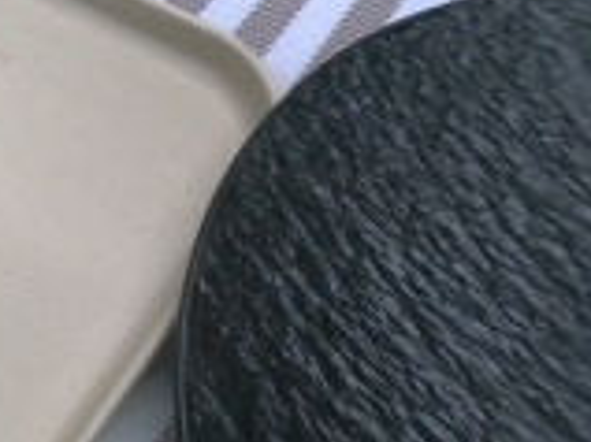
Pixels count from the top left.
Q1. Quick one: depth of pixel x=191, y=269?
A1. Somewhere near 0.168 m.

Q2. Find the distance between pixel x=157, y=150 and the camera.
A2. 0.206 m, roughly.

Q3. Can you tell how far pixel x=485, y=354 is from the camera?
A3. The depth is 0.181 m.

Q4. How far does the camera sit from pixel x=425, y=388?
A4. Close to 0.174 m.

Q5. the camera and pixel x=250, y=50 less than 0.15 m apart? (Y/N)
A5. N.

